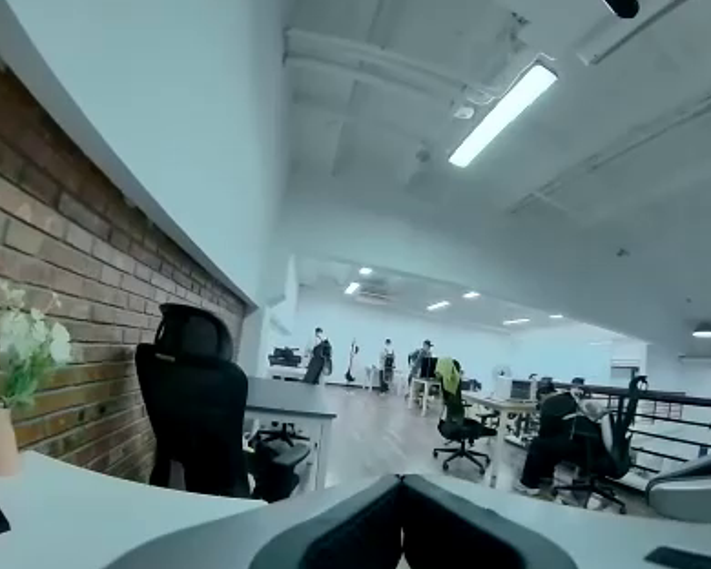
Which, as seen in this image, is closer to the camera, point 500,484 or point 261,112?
point 261,112

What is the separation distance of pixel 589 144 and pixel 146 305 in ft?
11.725

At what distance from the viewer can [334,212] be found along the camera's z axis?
3138 mm

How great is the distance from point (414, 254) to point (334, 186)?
1205 mm

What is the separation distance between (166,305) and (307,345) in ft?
12.813

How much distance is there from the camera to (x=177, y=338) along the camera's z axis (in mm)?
795

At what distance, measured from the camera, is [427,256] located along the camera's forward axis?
10.411 feet

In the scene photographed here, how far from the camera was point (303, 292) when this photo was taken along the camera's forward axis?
188.94 inches

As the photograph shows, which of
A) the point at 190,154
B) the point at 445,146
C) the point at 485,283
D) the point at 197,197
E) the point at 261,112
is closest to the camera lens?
the point at 190,154

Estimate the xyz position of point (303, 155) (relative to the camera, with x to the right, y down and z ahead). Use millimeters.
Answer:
(-581, -1415, 3015)

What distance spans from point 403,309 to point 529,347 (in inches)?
88.56

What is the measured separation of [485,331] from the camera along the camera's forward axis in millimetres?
4424

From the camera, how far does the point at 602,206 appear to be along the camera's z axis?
2817 millimetres

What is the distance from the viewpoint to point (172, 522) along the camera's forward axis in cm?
30.7

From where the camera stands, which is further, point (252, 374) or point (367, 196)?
point (367, 196)

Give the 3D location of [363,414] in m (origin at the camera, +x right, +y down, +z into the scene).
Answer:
(0.098, 2.146, 4.216)

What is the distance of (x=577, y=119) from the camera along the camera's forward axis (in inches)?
75.08

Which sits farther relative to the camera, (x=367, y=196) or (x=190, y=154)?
(x=367, y=196)

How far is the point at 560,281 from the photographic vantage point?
3315mm

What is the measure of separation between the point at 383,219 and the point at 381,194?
1.099 feet

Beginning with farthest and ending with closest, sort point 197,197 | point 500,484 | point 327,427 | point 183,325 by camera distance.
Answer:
1. point 500,484
2. point 327,427
3. point 197,197
4. point 183,325

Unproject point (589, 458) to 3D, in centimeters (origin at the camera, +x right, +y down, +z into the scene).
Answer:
(183.6, 130.7, 140.7)

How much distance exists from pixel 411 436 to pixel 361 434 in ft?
2.166
